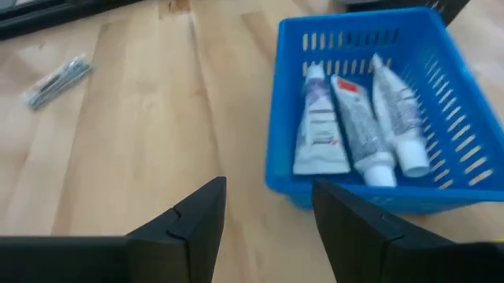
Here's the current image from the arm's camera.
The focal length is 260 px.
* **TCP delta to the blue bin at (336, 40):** 0.061 meters right; 0.061 meters up; 0.132 meters forward.
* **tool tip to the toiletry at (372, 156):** 0.088 meters.
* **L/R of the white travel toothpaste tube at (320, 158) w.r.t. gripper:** Right.
